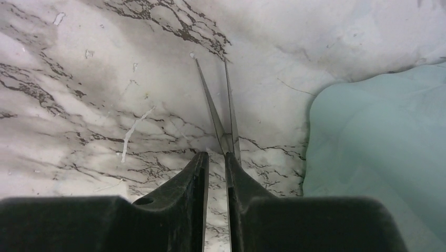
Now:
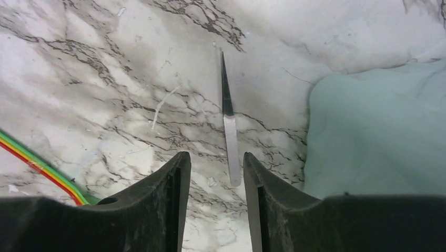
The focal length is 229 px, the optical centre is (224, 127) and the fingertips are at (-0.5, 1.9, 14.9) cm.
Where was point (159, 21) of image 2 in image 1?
[116, 29]
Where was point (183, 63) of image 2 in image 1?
[154, 82]
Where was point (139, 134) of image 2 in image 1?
[106, 169]
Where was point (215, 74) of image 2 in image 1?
[197, 91]
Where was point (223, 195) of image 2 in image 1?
[214, 220]
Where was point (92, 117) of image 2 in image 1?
[40, 156]
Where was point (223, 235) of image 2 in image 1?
out of view
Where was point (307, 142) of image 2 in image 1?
[306, 156]
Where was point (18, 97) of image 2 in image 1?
out of view
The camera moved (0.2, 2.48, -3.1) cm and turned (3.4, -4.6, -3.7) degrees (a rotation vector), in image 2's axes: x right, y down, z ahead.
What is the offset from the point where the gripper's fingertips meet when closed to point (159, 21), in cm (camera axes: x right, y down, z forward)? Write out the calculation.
In image 1: (116, 29)
Lens distortion: small
With the camera's turn undone = (116, 29) rotated by (-3.4, 4.6, 3.7) degrees = (146, 42)
Parallax in y = 42 - 21 = 21 px
Pixels from centre = 42 - 127 = -85 px
Depth = (focal length * move down - pixels from centre * move ahead) / parallax = (229 * 2.48 - (-85) * (-3.1)) / 21 = (567.92 - 263.5) / 21 = 304.42 / 21 = 14.5 cm
Right of the camera = (x - centre x) * depth / focal length = (159 - 224) * 14.5 / 229 = -4.1 cm
Down from the camera = (y - centre y) * depth / focal length = (21 - 127) * 14.5 / 229 = -6.7 cm
Offset = (right, down, depth) - fingertips = (-4.1, -6.7, 14.5) - (-0.5, 1.9, 14.9) = (-3.6, -8.6, -0.4) cm
Is that point where the fingertips would close? no
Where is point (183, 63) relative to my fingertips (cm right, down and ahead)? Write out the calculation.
In image 1: (154, 82)
Lens distortion: small
With the camera's turn undone = (154, 82) rotated by (-3.4, 4.6, 3.7) degrees = (177, 93)
Parallax in y = 93 - 63 = 30 px
Pixels from centre = 93 - 127 = -34 px
Depth = (focal length * move down - pixels from centre * move ahead) / parallax = (229 * 2.48 - (-34) * (-3.1)) / 30 = (567.92 - 105.4) / 30 = 462.52 / 30 = 15.4 cm
Right of the camera = (x - centre x) * depth / focal length = (183 - 224) * 15.4 / 229 = -2.8 cm
Down from the camera = (y - centre y) * depth / focal length = (63 - 127) * 15.4 / 229 = -4.3 cm
Offset = (right, down, depth) - fingertips = (-2.8, -4.3, 15.4) - (-0.5, 1.9, 14.9) = (-2.3, -6.2, 0.5) cm
Is that point where the fingertips would close? no
